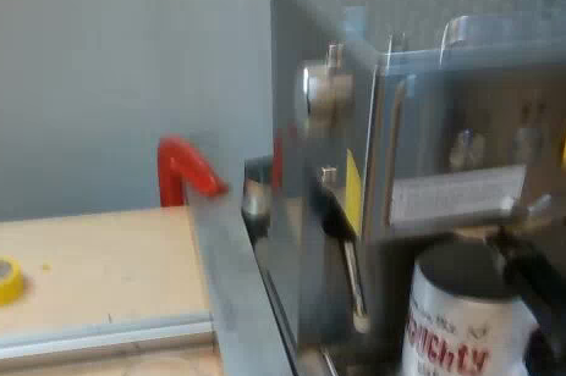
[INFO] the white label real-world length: 7.1 centimetres
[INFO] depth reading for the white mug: 48.0 centimetres
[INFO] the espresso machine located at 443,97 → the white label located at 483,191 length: 6.1 centimetres
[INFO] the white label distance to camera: 38.5 centimetres
